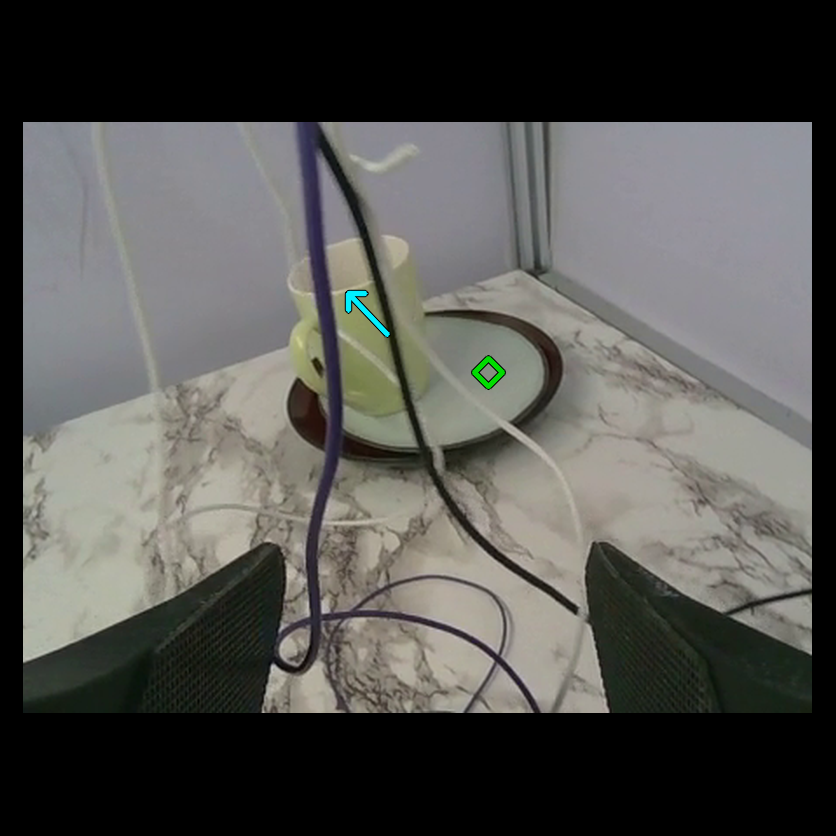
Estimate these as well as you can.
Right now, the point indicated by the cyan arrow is 29.9 cm from the gripper tips.
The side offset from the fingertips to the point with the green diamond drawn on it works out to 3.5 cm right.
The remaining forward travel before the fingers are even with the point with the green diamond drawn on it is 30.2 cm.
